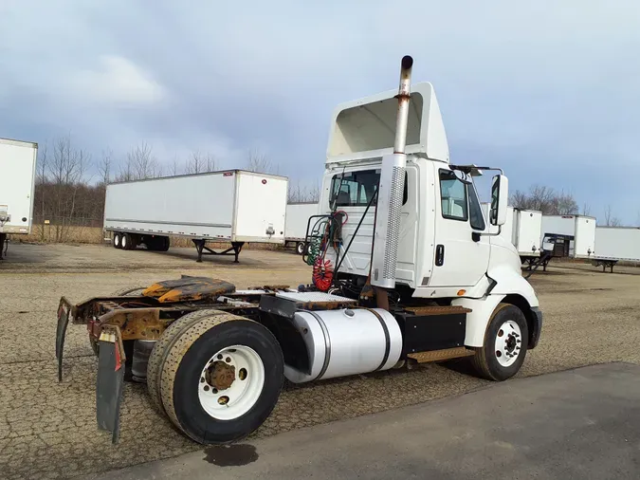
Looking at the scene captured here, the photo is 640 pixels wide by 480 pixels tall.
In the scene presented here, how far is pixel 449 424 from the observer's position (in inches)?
182

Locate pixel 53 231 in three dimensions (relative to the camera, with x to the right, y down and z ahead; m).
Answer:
(-18.83, -0.57, 35.44)

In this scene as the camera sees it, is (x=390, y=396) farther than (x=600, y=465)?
Yes

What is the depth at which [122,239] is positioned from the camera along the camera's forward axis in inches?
1211

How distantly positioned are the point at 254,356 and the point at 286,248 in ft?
129

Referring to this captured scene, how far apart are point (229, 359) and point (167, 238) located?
93.0 feet

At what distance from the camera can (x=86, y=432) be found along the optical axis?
4039 mm

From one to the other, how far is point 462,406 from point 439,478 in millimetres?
1724

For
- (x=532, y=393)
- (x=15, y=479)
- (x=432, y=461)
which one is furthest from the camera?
(x=532, y=393)

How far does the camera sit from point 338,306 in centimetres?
524

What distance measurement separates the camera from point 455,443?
4.21 metres

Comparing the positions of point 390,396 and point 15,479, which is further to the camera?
point 390,396

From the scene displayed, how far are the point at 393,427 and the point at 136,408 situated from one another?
2.37 m

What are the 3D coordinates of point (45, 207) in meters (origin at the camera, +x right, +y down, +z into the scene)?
(-24.97, -2.97, 45.53)

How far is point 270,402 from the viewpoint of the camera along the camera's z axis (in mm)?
4152

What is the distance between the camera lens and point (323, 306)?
510cm

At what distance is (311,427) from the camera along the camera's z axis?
443cm

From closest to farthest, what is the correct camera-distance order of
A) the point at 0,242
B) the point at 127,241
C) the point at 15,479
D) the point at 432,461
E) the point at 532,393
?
the point at 15,479, the point at 432,461, the point at 532,393, the point at 0,242, the point at 127,241

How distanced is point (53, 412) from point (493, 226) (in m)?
5.26

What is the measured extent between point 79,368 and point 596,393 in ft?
19.7

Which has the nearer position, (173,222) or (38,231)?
(173,222)

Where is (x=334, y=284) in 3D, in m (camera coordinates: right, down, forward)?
(0.18, 0.56, 6.38)

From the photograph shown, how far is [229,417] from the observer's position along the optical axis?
3975 millimetres
